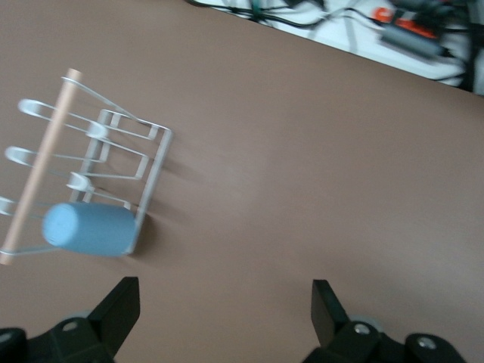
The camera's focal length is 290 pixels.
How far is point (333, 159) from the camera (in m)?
0.472
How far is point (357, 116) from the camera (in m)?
0.473
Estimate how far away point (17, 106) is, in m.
0.564
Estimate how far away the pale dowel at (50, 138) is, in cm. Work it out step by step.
Physical size ≈ 23.4 cm
Opposite edges: (7, 252), (76, 71)
Apparent size = √((76 − 7)² + (252 − 71)²) = 194 px
Depth = focal length × physical size / apparent size = 290 × 23.4 / 194 = 35.0 cm
